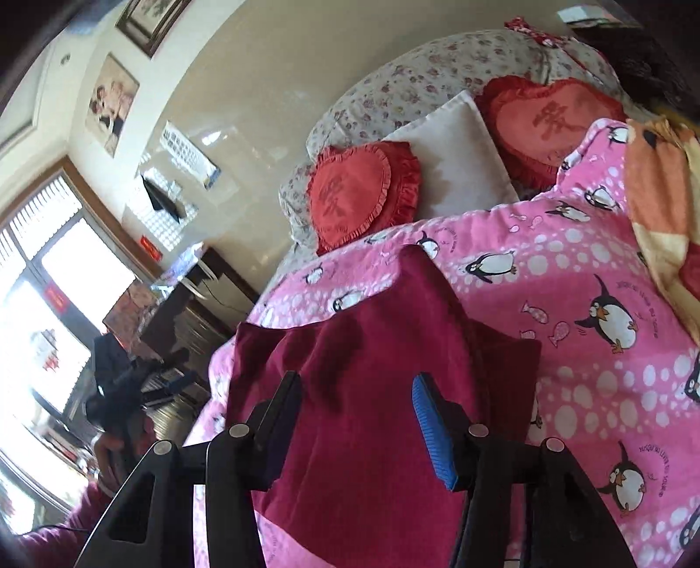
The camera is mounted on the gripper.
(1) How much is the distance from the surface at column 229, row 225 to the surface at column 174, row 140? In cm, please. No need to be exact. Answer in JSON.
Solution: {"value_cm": 70}
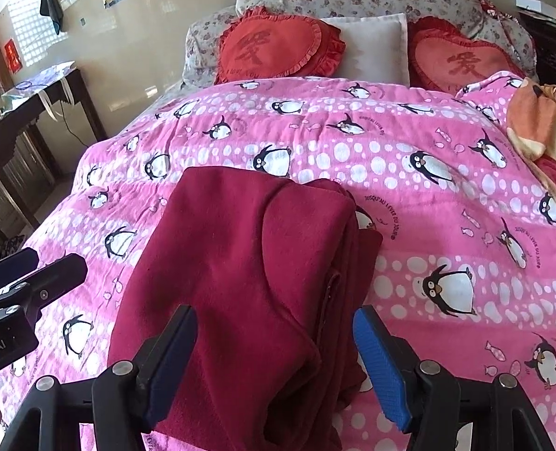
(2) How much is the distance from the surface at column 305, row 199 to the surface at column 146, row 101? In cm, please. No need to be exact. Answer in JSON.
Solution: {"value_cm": 164}
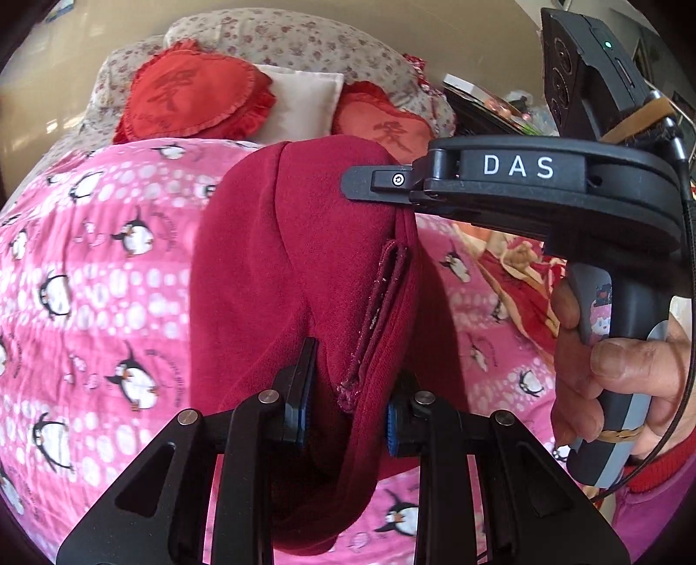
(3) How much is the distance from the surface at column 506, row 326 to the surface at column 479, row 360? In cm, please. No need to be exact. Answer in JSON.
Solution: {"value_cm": 10}
